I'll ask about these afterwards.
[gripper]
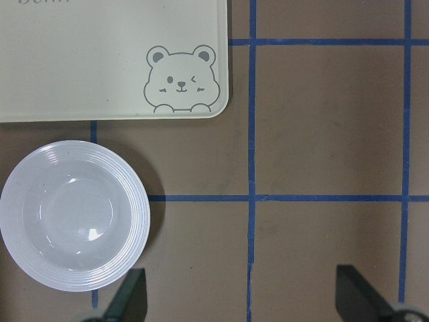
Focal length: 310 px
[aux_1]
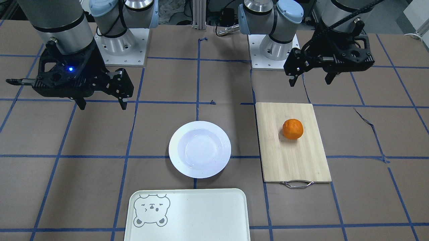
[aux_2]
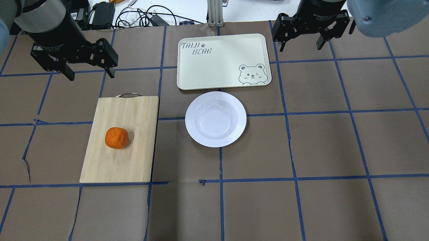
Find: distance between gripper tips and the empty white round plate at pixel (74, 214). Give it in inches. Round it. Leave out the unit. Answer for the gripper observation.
16
